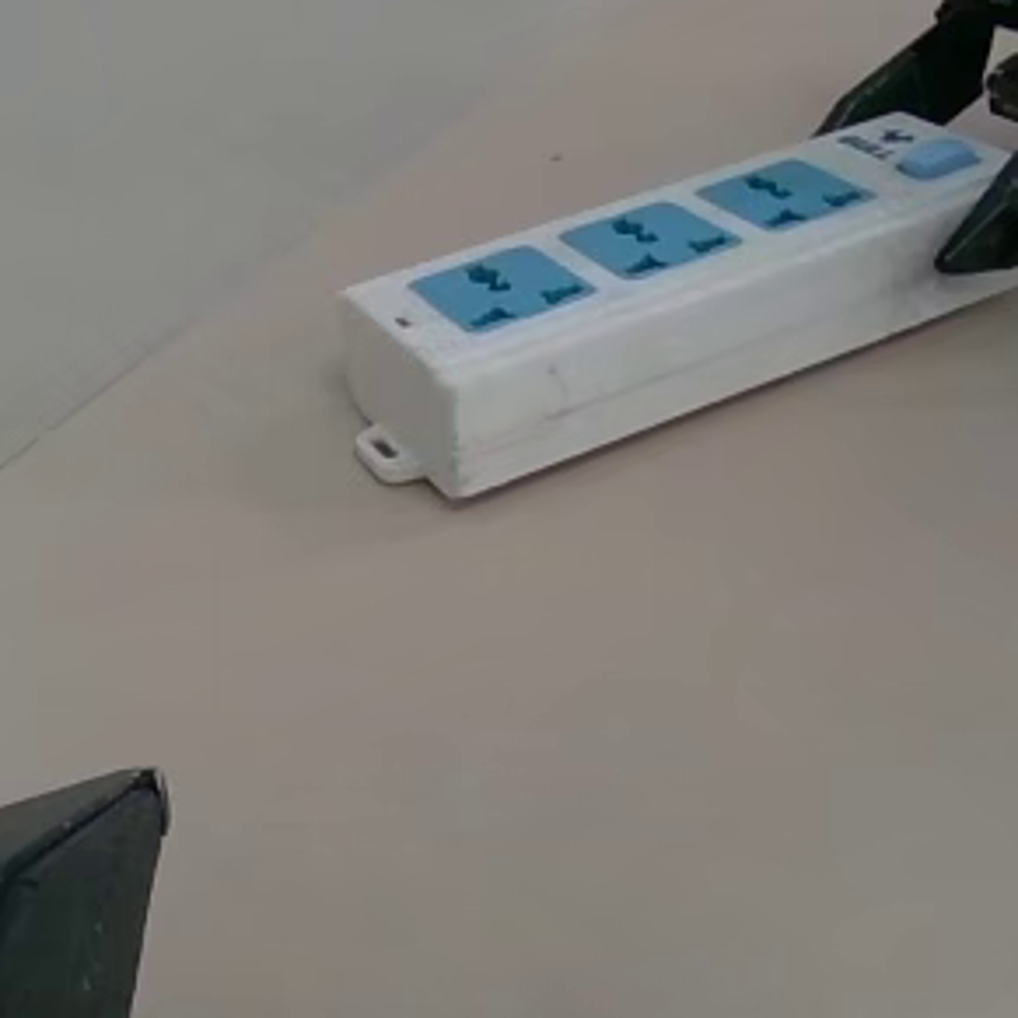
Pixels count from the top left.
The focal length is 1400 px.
which way does the blue switch move in the image to get to the power strip, up or down?
Answer:
down
The power strip is fixed in place; which horizontal direction should the blue switch be shifted to reach it?
Answer:
left
